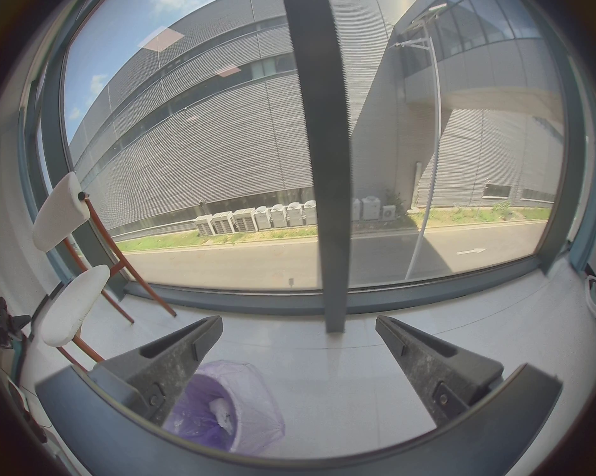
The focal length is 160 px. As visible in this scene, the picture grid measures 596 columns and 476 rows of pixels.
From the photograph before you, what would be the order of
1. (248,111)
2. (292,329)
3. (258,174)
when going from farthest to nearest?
(292,329), (258,174), (248,111)

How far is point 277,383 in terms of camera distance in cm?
41.8

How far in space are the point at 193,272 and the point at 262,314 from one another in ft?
1.373

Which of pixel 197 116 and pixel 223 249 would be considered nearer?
pixel 197 116

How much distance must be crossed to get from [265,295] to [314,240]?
332 mm

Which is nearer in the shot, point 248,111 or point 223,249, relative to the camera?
point 248,111

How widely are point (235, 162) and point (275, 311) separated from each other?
564mm

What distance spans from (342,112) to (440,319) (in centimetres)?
75.9

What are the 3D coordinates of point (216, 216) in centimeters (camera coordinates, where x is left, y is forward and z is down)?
(29.1, 54.4, -7.7)

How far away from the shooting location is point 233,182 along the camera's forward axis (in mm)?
463

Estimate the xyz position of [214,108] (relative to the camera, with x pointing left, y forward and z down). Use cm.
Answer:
(23.4, 35.1, -36.2)

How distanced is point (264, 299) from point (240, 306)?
113mm

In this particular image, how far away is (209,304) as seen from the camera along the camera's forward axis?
2.228ft

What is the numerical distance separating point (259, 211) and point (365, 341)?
57.7 cm

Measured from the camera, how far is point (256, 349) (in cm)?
52.2

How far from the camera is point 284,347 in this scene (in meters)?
0.522

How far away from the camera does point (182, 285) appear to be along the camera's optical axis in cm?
79.2

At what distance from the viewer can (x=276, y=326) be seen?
1.942 feet

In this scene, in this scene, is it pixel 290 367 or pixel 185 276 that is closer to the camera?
pixel 290 367

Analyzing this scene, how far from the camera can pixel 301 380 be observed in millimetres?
419

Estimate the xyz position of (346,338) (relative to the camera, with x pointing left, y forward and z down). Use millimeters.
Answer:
(-173, 516, 362)

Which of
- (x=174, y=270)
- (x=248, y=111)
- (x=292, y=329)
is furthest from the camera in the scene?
(x=174, y=270)

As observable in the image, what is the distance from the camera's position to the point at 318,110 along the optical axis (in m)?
0.191
